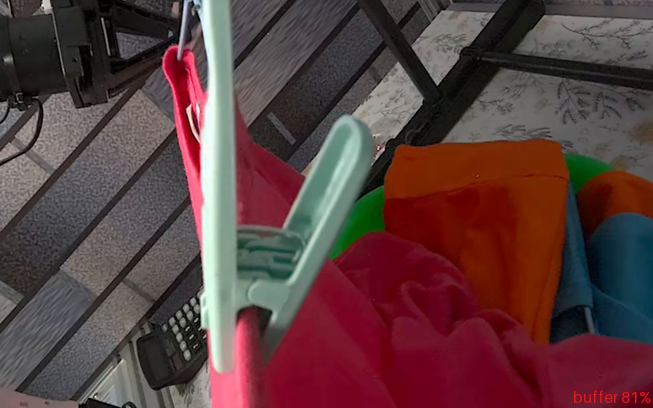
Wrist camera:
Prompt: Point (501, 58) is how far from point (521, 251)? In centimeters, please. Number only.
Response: 36.3

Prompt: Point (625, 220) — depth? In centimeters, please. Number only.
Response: 37.4

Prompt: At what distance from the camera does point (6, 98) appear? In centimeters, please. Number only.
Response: 34.2

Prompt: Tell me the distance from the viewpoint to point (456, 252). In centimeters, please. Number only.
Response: 44.3

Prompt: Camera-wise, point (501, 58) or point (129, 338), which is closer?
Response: point (501, 58)

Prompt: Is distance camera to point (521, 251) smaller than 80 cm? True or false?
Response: True

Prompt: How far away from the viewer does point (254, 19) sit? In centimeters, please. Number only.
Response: 78.2

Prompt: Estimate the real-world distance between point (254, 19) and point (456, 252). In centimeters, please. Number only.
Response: 50.9

